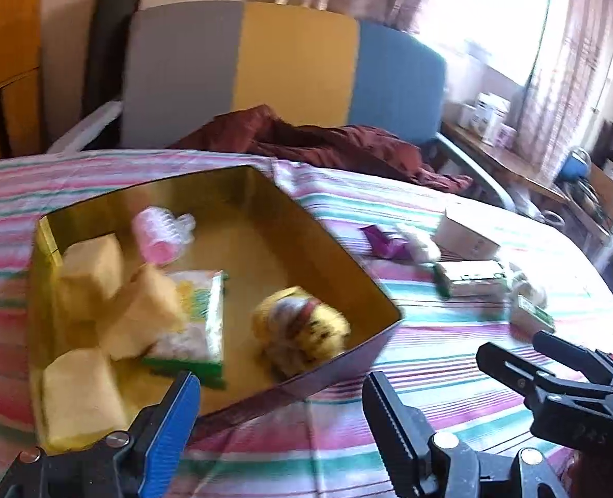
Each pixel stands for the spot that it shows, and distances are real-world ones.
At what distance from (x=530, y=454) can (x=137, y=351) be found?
23.5 cm

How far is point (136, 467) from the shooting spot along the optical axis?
5.8 cm

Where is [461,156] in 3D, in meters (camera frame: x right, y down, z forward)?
(0.546, -0.338, 0.997)

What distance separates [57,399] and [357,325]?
0.853 feet

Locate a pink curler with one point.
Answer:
[161,235]

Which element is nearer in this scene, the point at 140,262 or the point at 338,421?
the point at 338,421

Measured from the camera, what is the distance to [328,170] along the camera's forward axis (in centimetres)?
56.6

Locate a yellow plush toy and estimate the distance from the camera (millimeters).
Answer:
(301, 325), 210 millimeters

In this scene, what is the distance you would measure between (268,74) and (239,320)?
0.898 meters

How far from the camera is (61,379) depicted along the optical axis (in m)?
0.154

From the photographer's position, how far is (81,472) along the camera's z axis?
0.052m

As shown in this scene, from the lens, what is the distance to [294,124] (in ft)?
3.303

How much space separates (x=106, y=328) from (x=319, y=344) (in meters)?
0.151

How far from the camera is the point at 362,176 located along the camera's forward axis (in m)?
0.579

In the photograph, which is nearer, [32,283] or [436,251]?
[32,283]

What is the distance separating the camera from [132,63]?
2.657 ft

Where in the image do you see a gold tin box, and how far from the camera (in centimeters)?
(340, 266), 30.5 centimeters

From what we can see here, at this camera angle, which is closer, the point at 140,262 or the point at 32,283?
the point at 32,283

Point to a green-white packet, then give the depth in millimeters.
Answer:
[197,323], 229 millimeters

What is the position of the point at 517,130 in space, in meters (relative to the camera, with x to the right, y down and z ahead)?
(1.159, -0.686, 1.392)

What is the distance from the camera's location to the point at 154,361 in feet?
0.676
